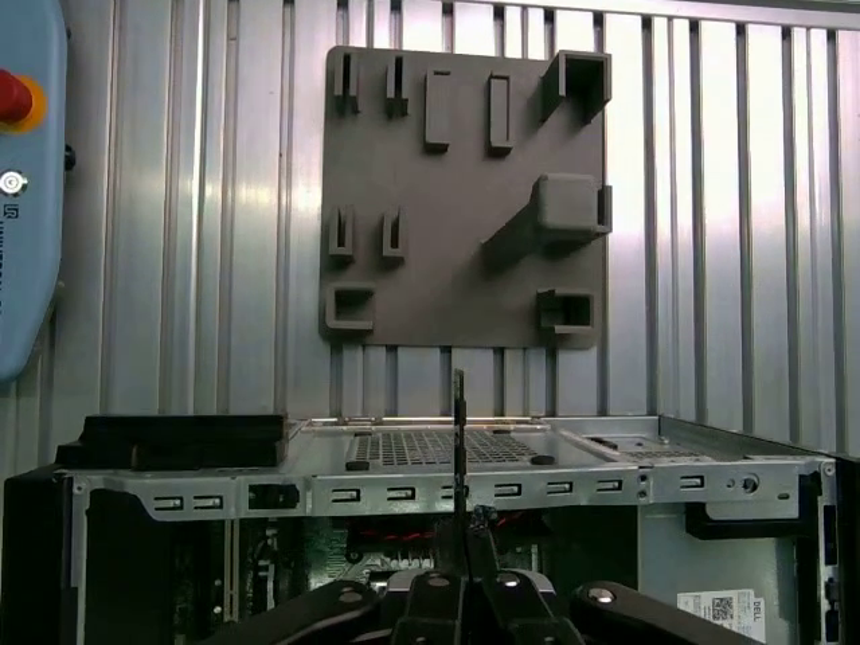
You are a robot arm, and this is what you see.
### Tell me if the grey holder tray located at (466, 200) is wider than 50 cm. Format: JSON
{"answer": false}

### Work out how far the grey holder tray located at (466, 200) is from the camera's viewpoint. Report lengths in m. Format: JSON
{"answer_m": 0.389}

